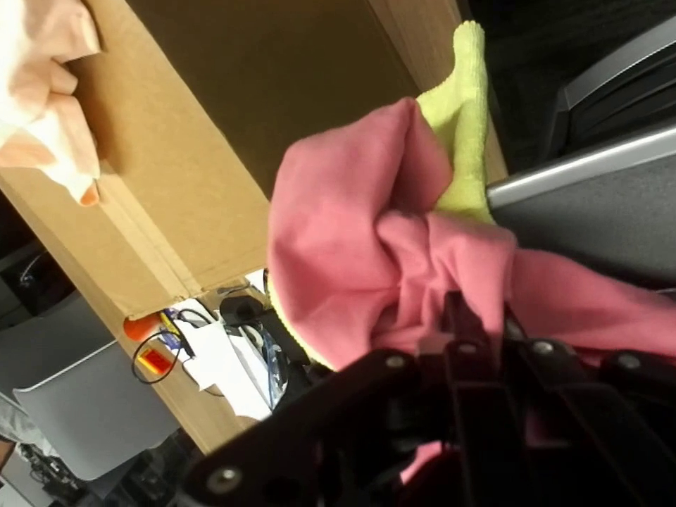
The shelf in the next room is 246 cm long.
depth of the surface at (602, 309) 15.5 cm.
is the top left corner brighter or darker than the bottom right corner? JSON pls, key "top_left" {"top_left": "brighter"}
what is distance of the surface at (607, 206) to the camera 16.6 cm.
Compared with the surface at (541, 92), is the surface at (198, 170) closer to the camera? Yes.
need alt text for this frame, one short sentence A gripper holds a bunched pink cloth next to a brown box on a cluttered table.
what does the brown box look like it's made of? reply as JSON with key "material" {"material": "cardboard"}
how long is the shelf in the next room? 246 cm
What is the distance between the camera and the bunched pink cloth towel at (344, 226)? 18.0 cm.
